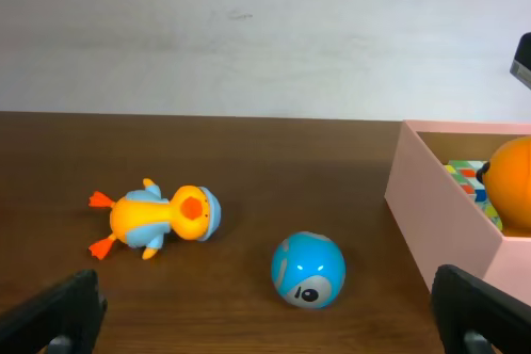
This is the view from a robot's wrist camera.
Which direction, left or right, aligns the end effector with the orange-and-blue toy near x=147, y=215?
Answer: Left.
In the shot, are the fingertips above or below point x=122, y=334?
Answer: Above.
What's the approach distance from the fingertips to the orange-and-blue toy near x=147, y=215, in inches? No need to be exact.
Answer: Approximately 7 inches.
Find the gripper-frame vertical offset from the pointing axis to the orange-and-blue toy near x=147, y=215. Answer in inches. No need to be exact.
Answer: Down: 4 inches.
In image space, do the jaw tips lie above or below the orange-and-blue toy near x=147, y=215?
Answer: Below.
